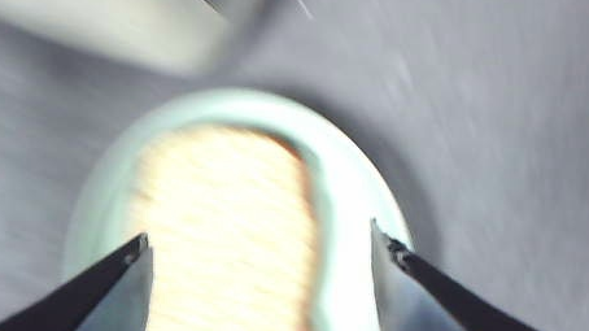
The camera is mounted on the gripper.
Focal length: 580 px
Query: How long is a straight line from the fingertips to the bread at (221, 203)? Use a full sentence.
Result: The distance from the fingertips to the bread is 19.1 centimetres.
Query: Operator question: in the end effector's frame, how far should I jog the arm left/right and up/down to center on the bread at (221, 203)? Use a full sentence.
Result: The sideways and vertical offset from the gripper's axis to the bread at (221, 203) is 2.4 centimetres left and 7.9 centimetres down.
